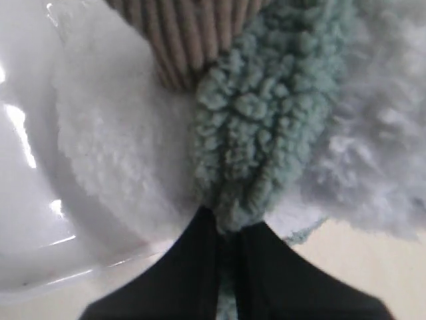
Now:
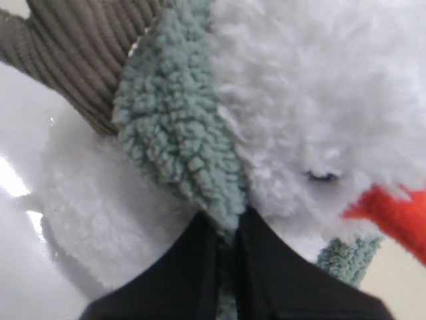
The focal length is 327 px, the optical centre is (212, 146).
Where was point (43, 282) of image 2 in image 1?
[39, 88]
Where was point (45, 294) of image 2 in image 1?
[39, 101]
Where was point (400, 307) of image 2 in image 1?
[332, 221]
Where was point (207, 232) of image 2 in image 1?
on the gripper
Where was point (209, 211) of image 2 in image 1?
moved
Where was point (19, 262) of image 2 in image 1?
[16, 58]
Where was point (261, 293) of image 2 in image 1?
on the gripper
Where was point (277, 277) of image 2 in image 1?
on the gripper
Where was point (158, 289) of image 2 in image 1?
on the gripper
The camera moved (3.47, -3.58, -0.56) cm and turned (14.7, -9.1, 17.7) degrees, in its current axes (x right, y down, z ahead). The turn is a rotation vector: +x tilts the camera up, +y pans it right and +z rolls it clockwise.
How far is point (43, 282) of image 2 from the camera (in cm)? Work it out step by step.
Same point in image 1: (39, 88)
Lens distortion: small
With the camera's turn undone = (39, 88) rotated by (-14.7, 9.1, -17.7) degrees = (103, 217)
Shift in y = 217 - 282 = -65 px
Pixels from centre = 217 - 146 = 71 px
Depth = (focal length * move down - pixels from centre * move ahead) / shift = (327 * (-3.58) - 71 * (-0.56)) / (-65) = (-1170.66 - (-39.76)) / (-65) = -1130.9 / (-65) = 17.4 cm
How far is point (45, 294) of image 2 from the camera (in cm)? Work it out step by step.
Same point in image 1: (39, 101)
Lens distortion: small
With the camera's turn undone = (39, 101) rotated by (-14.7, 9.1, -17.7) degrees = (105, 229)
Shift in y = 229 - 294 = -65 px
Pixels from centre = 229 - 146 = 83 px
Depth = (focal length * move down - pixels from centre * move ahead) / shift = (327 * (-3.58) - 83 * (-0.56)) / (-65) = (-1170.66 - (-46.48)) / (-65) = -1124.18 / (-65) = 17.3 cm
